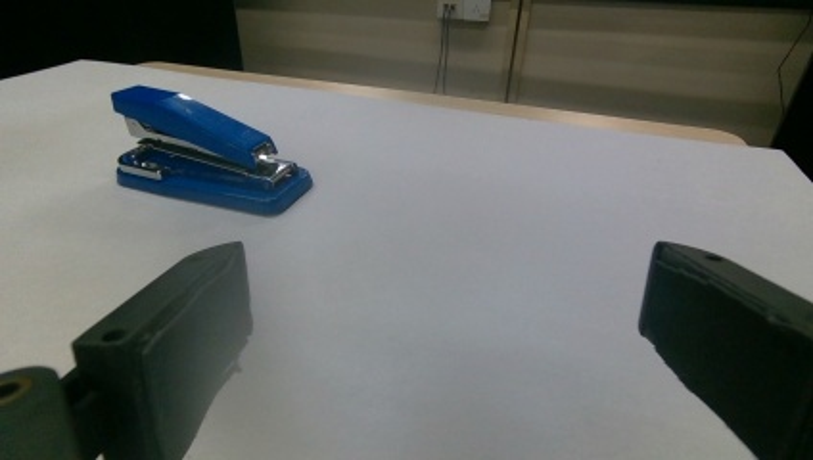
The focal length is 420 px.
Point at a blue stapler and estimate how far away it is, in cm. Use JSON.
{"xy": [202, 160], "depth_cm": 26.6}
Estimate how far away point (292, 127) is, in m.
0.369
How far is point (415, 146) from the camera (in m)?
0.338
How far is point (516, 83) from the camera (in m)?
1.426
